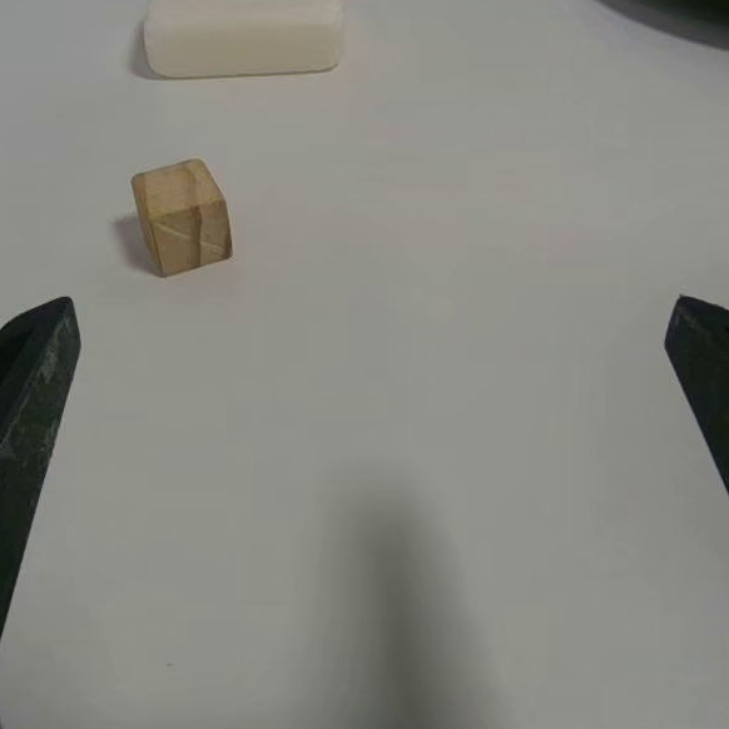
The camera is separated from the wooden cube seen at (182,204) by 25.3 cm.
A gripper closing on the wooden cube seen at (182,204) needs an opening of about 2.7 cm.
